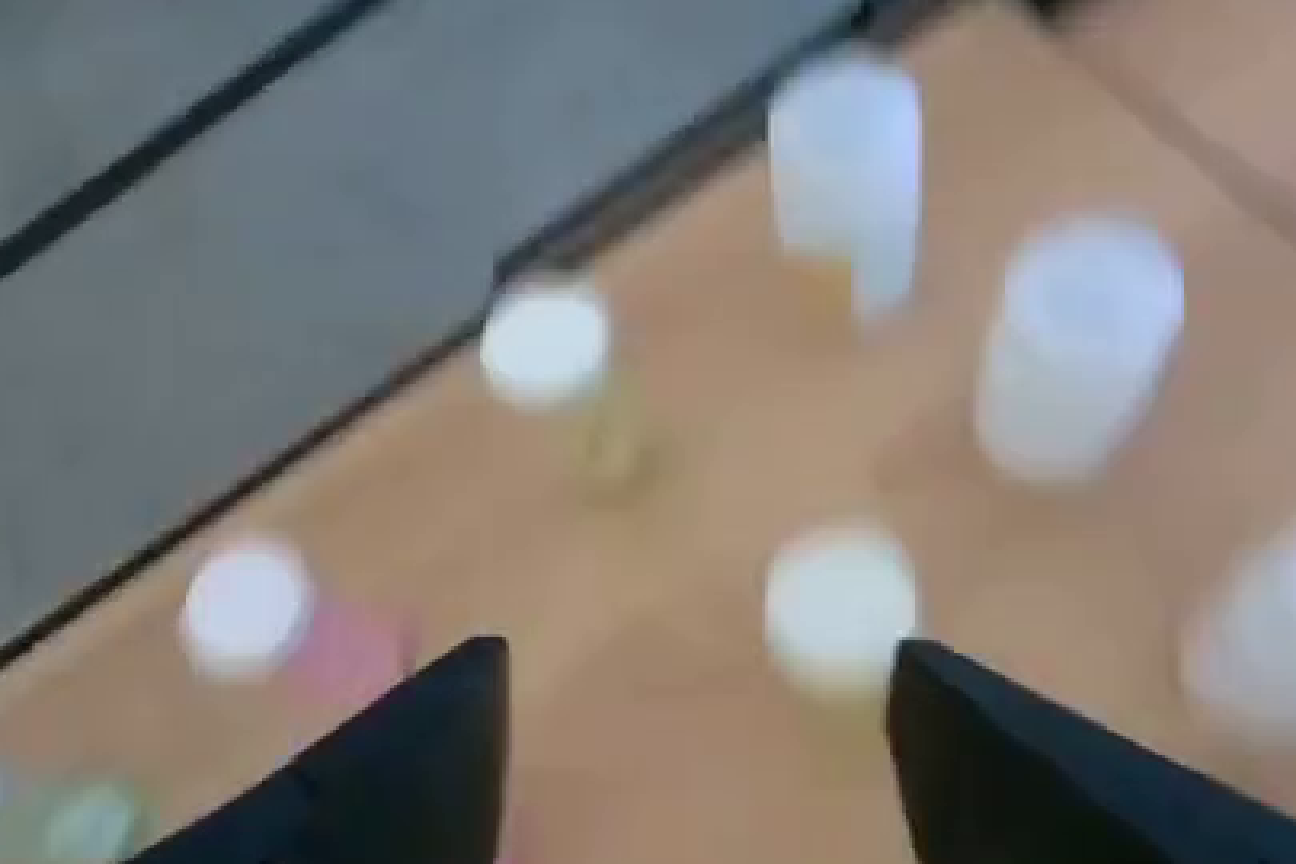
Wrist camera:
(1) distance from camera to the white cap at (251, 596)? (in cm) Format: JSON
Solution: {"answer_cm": 20.9}
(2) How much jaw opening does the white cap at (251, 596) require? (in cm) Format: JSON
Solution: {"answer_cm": 2.7}
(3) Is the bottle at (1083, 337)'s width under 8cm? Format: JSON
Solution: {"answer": true}
